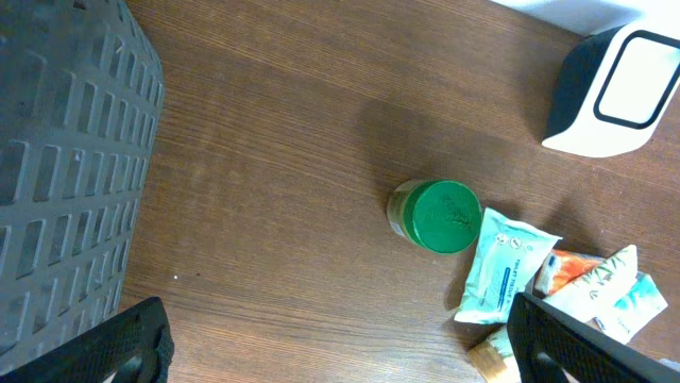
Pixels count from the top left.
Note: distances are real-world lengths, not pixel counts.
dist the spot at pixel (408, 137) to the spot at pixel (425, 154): 2.7 cm.
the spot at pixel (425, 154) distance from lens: 38.9 cm.
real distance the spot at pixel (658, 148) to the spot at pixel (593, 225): 13.3 cm.
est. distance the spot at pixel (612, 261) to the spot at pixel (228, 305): 41.2 cm.
